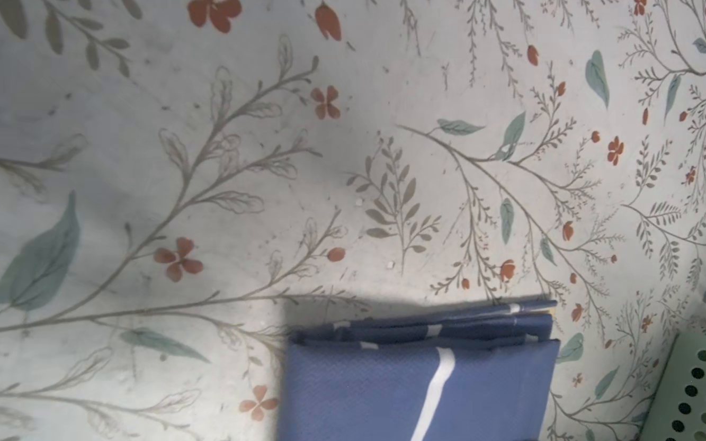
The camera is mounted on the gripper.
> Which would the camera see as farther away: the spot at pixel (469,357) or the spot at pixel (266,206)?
the spot at pixel (469,357)
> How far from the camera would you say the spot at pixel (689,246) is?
around 281mm
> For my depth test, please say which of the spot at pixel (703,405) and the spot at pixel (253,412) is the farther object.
the spot at pixel (703,405)
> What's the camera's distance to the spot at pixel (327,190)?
around 145mm
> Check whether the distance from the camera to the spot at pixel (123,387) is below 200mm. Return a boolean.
true
